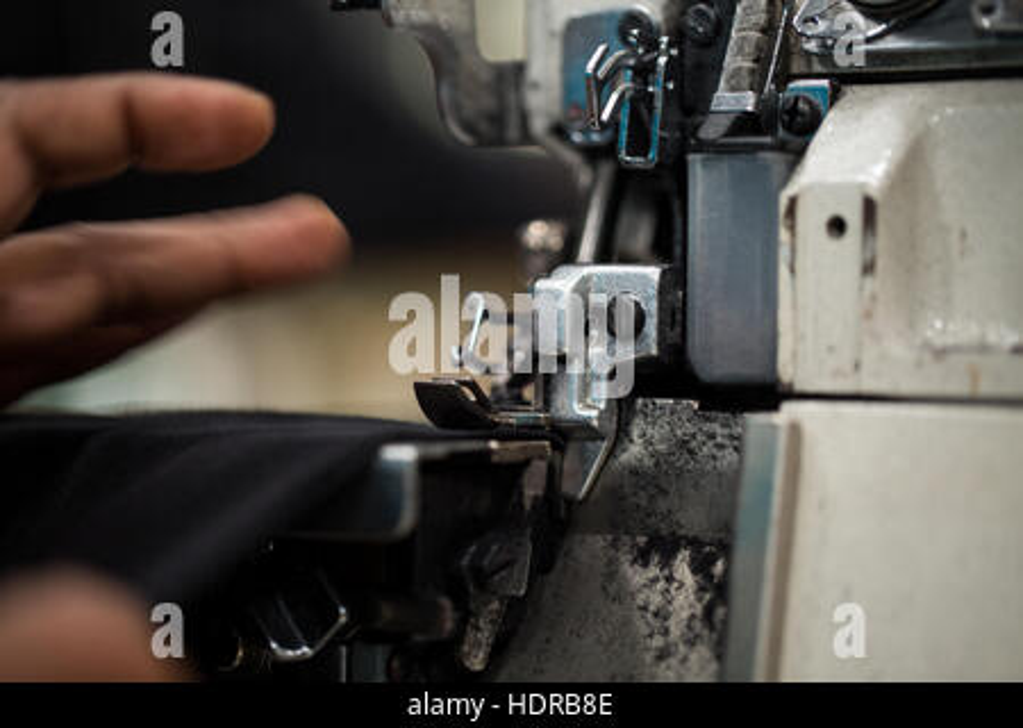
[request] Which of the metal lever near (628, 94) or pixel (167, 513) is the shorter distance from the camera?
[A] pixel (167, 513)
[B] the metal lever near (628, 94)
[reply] [A] pixel (167, 513)
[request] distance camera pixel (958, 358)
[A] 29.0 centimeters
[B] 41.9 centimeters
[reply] [A] 29.0 centimeters
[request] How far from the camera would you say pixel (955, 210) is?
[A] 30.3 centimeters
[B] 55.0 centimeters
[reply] [A] 30.3 centimeters
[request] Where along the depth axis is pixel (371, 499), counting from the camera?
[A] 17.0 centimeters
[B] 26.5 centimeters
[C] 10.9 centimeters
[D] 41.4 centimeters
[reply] [B] 26.5 centimeters
